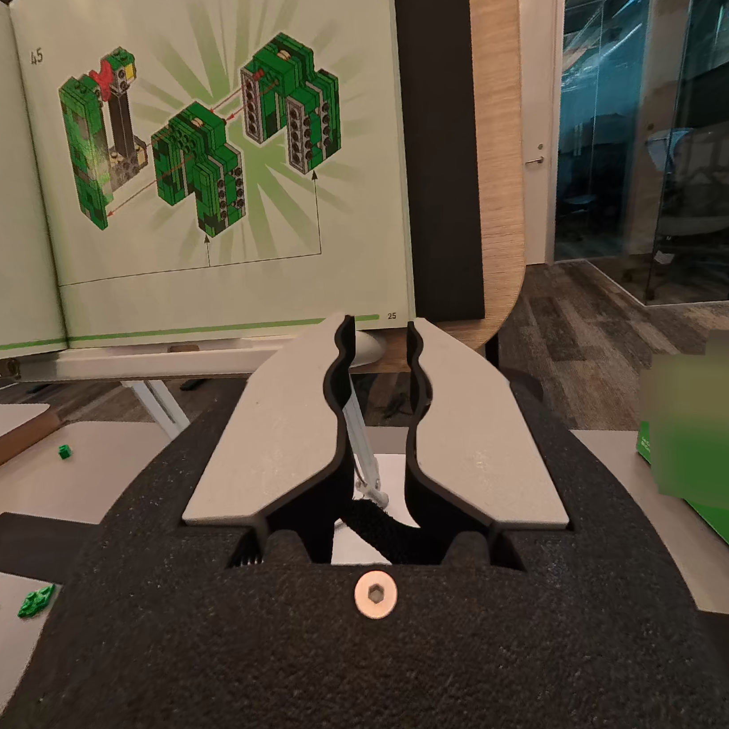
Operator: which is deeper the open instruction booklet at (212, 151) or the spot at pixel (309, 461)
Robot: The open instruction booklet at (212, 151)
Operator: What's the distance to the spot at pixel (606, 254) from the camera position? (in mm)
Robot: Roughly 3143 mm
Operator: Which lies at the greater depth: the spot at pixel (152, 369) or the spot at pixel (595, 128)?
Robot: The spot at pixel (595, 128)
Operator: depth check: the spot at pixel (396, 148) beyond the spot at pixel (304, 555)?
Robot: Yes
